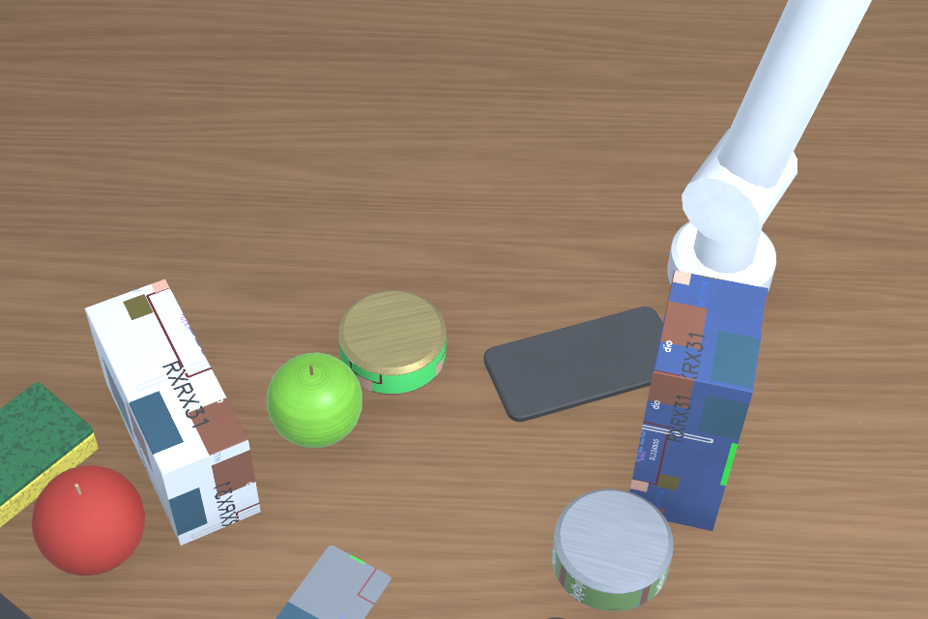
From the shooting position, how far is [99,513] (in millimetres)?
1009

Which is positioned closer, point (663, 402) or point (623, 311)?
point (663, 402)

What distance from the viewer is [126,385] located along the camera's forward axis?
1041 mm

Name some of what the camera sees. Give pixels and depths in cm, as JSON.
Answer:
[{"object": "can", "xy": [392, 341], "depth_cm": 114.8}]

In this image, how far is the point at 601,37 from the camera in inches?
56.48

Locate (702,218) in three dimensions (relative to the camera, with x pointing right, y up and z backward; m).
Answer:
(0.187, 0.072, -1.150)

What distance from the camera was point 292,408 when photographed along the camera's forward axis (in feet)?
3.54

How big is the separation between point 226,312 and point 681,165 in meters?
0.43

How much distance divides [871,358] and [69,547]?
0.64m

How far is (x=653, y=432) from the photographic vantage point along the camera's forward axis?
1.01 metres

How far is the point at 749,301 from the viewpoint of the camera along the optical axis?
1.00 m

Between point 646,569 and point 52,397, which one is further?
point 52,397

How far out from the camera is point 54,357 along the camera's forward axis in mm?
1177

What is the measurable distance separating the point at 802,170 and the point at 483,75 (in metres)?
0.31

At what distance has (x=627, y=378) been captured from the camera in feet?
3.81

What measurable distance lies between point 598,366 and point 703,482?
0.16 m

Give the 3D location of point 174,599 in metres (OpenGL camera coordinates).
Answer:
(-0.206, -0.206, -1.043)

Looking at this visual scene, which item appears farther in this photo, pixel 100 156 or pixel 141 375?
pixel 100 156
